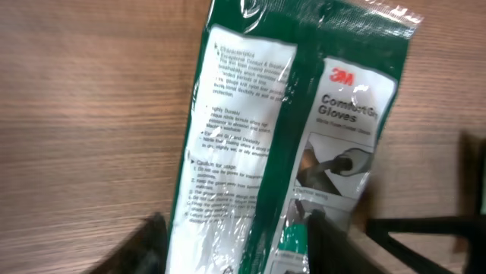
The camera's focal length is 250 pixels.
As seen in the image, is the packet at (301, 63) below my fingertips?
no
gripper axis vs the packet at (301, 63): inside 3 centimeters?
no
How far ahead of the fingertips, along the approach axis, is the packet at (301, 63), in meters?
roughly 0.088 meters
